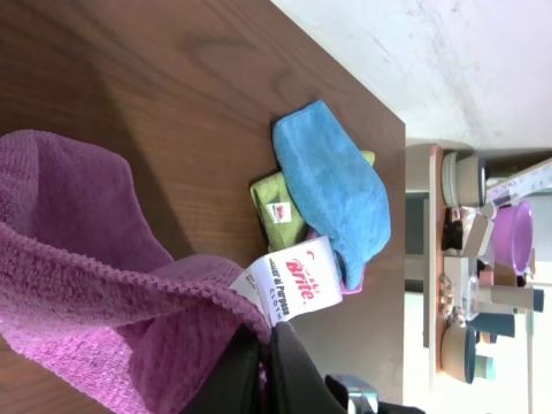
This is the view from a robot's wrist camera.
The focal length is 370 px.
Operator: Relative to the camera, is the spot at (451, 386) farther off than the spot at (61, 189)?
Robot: Yes.
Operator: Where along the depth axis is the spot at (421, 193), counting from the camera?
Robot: The distance from the camera to the spot at (421, 193) is 121.1 centimetres.
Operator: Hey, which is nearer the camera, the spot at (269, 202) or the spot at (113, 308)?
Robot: Of the spot at (269, 202) and the spot at (113, 308), the lower depth value goes to the spot at (113, 308).
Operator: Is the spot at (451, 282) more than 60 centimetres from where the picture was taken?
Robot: Yes.
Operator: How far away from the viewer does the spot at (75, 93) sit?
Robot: The spot at (75, 93) sits 23.2 centimetres from the camera.
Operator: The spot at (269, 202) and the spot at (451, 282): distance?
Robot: A string stretched from the spot at (269, 202) to the spot at (451, 282) would measure 101.4 centimetres.
